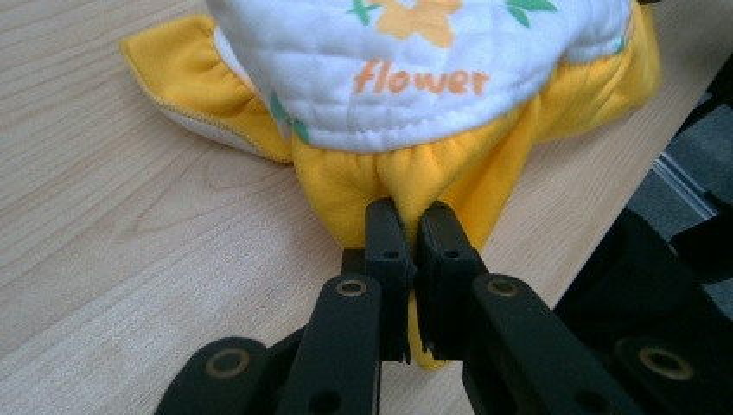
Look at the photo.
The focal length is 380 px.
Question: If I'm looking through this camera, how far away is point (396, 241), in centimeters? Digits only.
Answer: 8.3

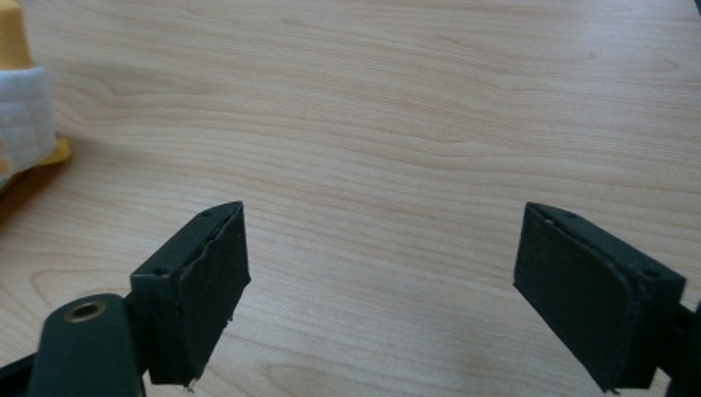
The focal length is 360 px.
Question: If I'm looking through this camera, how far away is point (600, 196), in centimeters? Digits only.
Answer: 15.7

